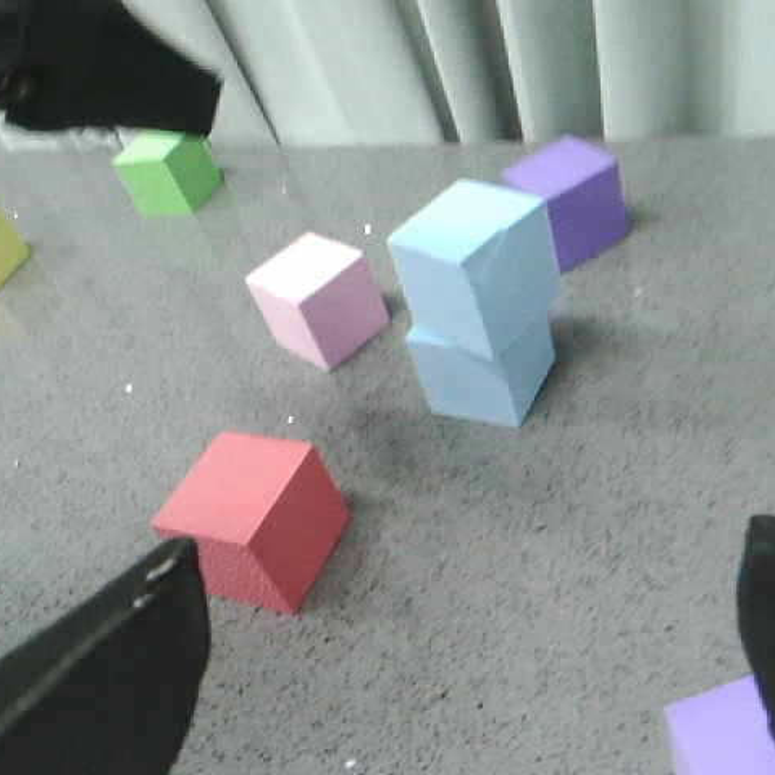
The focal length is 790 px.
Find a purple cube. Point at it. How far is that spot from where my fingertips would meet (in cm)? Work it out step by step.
Where the fingertips would meet: pixel (485, 586), depth: about 11.7 cm
Purple cube: pixel (572, 173), depth: about 53.4 cm
Ahead = object depth - fingertip depth = 53.4 - 11.7 = 41.7 cm
Right of the fingertips: about 6.9 cm
Down from the fingertips: about -16.3 cm
Total distance = sqrt(ahead^2 + right^2 + down^2) = sqrt(41.7^2 + 6.9^2 + (-16.3)^2) = 45.3 cm
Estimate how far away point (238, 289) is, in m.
0.649
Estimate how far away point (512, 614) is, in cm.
37.2
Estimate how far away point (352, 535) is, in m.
0.429
